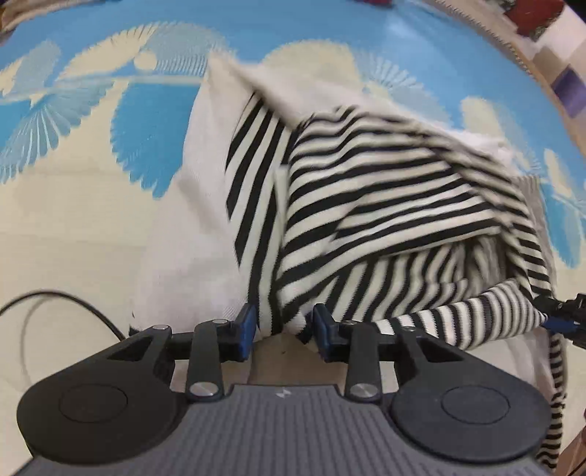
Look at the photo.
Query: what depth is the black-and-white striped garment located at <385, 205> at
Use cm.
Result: 19.5 cm
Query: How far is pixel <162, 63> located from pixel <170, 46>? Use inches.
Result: 1.9 in
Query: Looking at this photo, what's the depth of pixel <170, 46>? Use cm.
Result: 28.6 cm
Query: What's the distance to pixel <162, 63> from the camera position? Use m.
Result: 0.272 m
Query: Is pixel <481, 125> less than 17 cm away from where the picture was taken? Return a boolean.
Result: false
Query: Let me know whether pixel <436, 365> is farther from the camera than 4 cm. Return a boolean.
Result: true
